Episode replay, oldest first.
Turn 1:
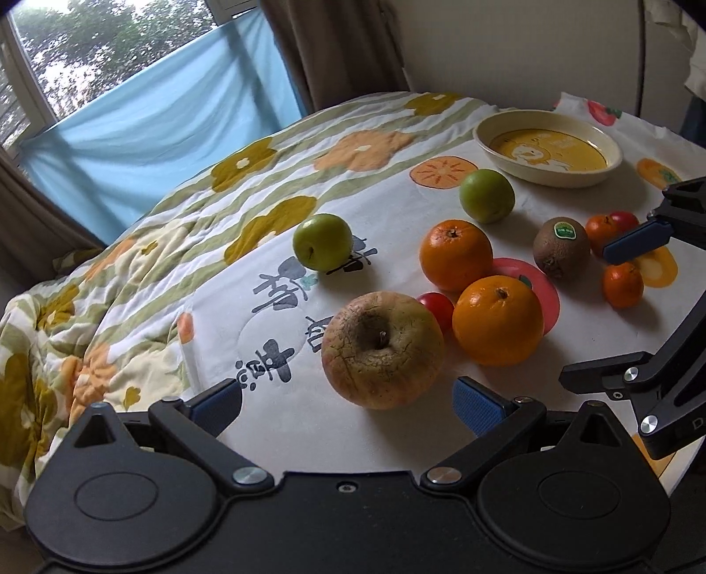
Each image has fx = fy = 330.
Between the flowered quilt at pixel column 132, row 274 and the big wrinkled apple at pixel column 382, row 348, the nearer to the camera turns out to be the big wrinkled apple.
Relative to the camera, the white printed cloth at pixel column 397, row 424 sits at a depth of 201 mm.
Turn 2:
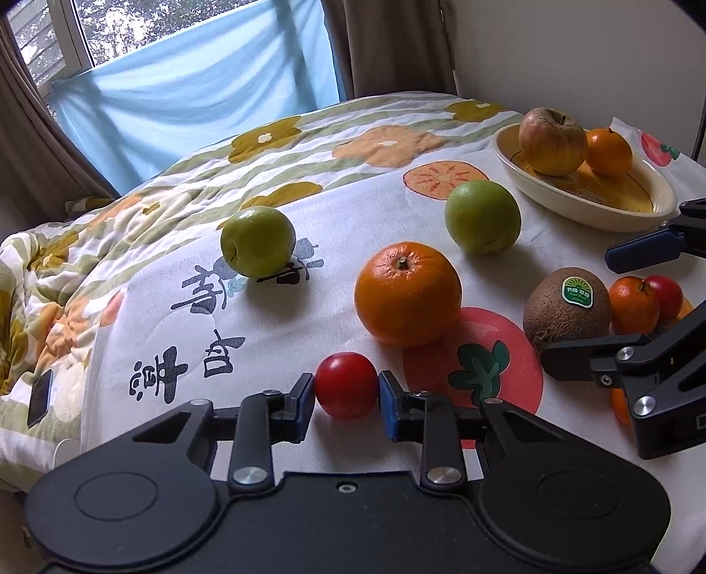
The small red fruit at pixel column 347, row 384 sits 141 mm from the camera.
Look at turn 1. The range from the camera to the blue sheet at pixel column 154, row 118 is 1116 mm.
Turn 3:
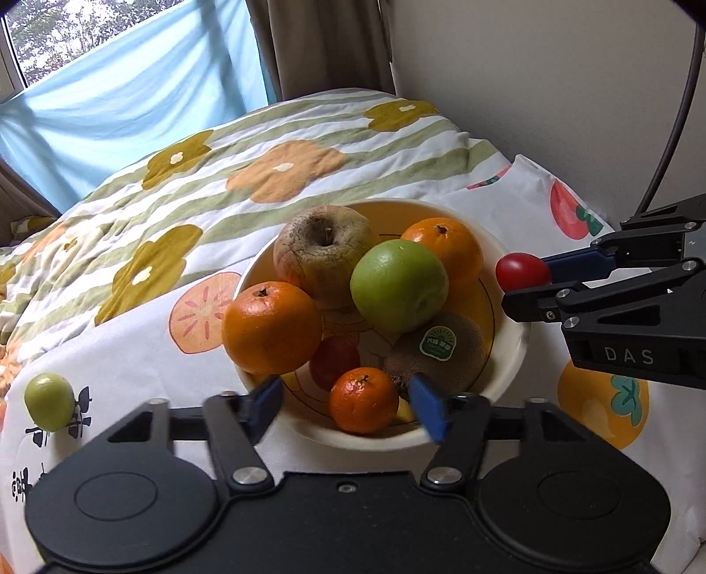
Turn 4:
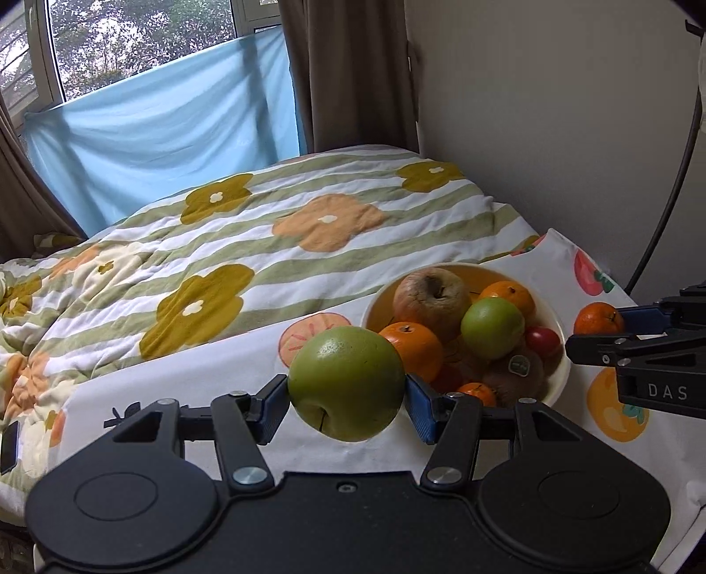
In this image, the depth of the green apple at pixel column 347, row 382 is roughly 125 mm.
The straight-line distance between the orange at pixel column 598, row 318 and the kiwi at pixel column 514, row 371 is 91 mm.
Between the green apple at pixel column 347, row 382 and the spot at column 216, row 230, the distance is 897 mm.
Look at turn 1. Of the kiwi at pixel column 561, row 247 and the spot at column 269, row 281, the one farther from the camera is the spot at column 269, row 281.
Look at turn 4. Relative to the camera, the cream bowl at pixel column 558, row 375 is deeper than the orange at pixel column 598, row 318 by 83 mm.
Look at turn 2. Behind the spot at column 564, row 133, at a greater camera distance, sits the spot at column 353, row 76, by 981 mm.
